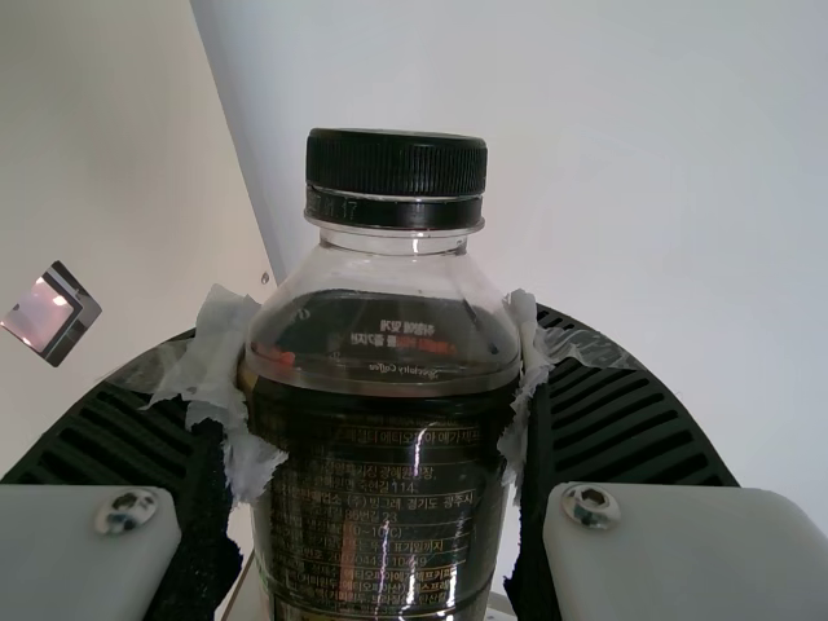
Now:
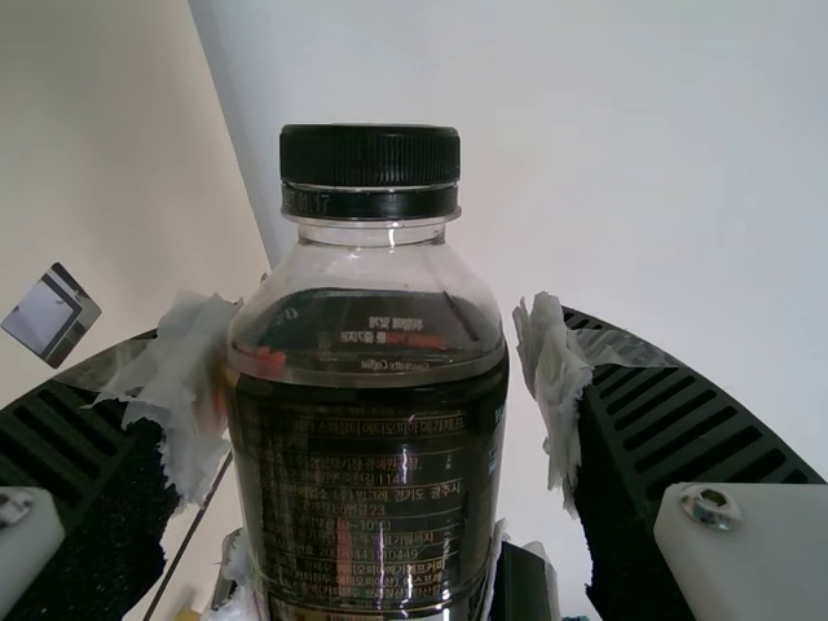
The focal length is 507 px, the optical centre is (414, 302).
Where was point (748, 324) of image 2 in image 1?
[750, 321]
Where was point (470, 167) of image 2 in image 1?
hidden
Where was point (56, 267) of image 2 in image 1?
[56, 265]
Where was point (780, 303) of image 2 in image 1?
[783, 301]
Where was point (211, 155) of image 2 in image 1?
[211, 151]
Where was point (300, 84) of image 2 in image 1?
[302, 80]
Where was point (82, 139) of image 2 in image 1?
[81, 135]
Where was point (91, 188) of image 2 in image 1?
[91, 185]
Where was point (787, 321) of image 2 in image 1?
[789, 319]
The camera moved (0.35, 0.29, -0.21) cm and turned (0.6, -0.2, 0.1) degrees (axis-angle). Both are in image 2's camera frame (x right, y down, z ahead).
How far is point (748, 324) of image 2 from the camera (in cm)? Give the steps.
In image 1: (750, 321)
Lens distortion: small
Corrected for the turn = (750, 321) rotated by (-0.6, 0.2, -0.1) degrees = (753, 326)
Parallax in x = 753 − 748 = 5 px, too small to triangulate
Depth ≈ 51.5 cm
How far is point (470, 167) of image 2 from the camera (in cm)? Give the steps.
In image 1: hidden, so can't triangulate
Depth ≈ 46.8 cm
